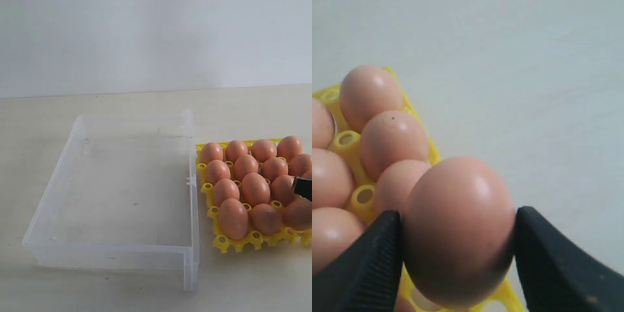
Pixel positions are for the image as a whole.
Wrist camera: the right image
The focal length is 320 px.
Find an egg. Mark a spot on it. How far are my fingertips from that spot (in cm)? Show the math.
Where the fingertips would meet: at (457, 233), depth ≈ 12.0 cm
Egg: at (456, 260), depth ≈ 9.8 cm
Forward = object depth − fingertip depth = 9.8 − 12.0 = -2.2 cm
Right of the fingertips ≈ -0.1 cm
Down from the fingertips ≈ 0.2 cm
Total distance = √(forward² + right² + down²) = √((-2.2)² + (-0.1)² + 0.2²) = 2.2 cm
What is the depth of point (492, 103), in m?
0.279
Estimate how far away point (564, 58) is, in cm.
30.2
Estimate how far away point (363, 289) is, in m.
0.075
